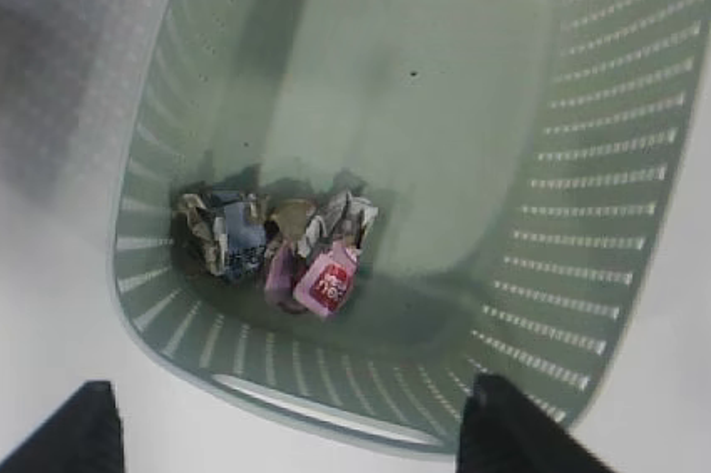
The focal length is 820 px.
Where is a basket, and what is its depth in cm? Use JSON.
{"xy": [462, 39], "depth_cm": 32.9}
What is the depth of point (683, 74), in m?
0.250
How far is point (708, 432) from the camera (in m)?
0.334
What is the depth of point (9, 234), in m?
0.312
